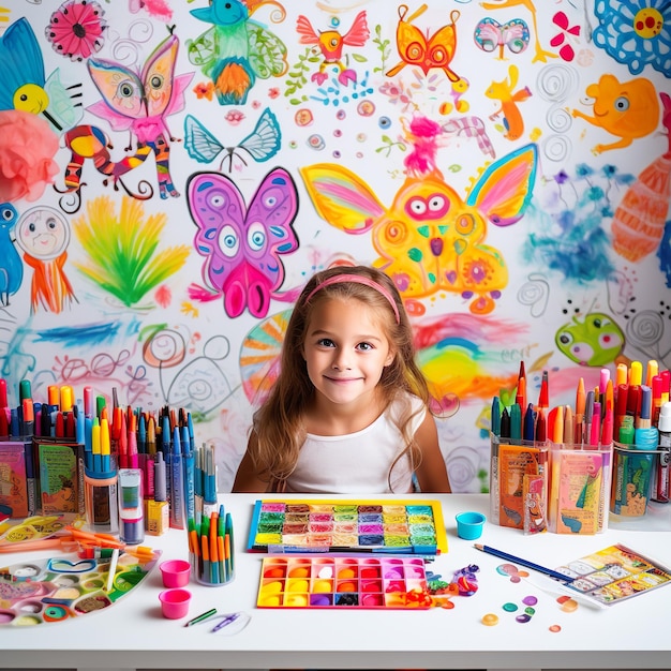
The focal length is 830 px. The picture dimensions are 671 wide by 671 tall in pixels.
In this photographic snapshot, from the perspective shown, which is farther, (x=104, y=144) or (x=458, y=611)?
(x=104, y=144)

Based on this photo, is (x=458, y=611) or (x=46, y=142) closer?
(x=458, y=611)

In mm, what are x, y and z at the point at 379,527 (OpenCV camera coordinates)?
(72, 312, 1346)

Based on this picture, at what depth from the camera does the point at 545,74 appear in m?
2.51

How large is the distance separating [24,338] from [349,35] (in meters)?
1.38

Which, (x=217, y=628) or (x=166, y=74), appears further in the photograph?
(x=166, y=74)

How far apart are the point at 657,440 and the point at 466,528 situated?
345mm

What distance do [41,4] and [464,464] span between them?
76.3 inches

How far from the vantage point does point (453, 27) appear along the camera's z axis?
8.15ft

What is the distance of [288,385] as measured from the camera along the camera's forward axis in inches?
69.0

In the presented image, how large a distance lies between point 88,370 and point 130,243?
0.43 meters

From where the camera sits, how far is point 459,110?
2.53 meters

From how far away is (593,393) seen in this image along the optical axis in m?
1.39

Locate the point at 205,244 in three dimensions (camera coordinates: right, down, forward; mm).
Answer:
(-404, -281, 2576)

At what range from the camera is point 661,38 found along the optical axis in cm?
250

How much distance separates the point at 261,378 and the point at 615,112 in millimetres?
1372

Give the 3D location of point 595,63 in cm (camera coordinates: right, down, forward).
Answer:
(78, -82, 251)

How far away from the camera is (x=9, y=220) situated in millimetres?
2574

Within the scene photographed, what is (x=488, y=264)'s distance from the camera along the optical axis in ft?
8.54

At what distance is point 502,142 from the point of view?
8.33 ft

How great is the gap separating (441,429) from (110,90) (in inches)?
58.2
